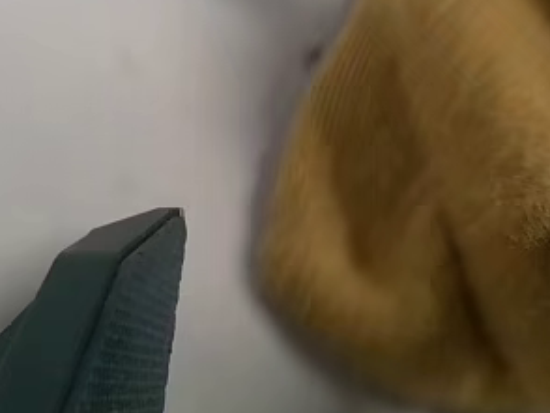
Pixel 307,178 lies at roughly 11.9cm from the camera.
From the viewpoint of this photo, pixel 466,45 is 11.5cm away.
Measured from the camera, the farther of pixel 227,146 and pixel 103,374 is pixel 227,146.
